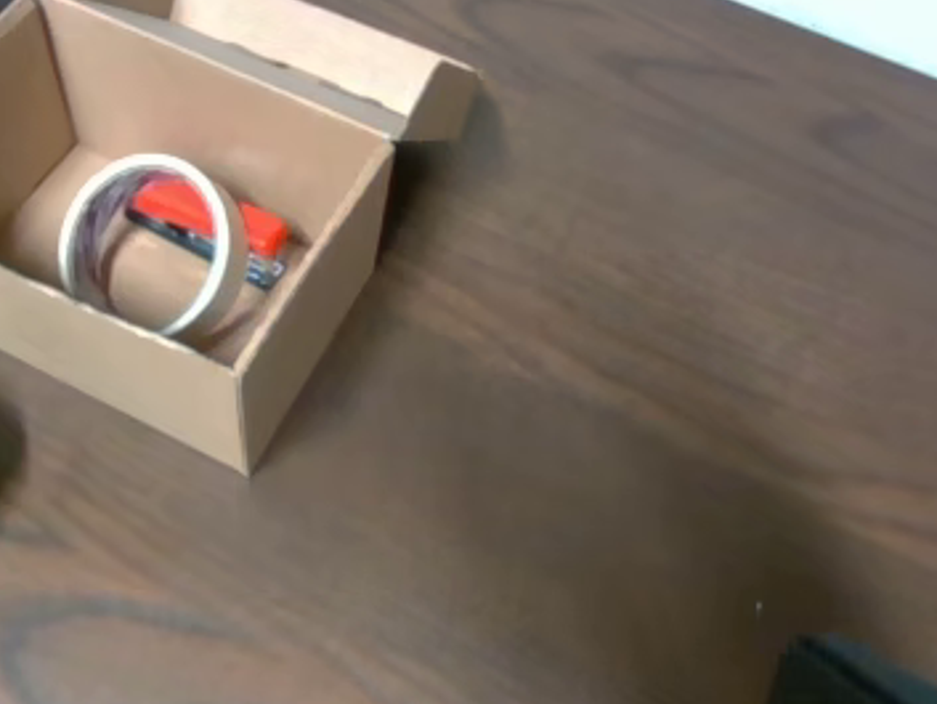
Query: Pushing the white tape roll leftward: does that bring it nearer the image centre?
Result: no
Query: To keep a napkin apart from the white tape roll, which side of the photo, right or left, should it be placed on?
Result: right
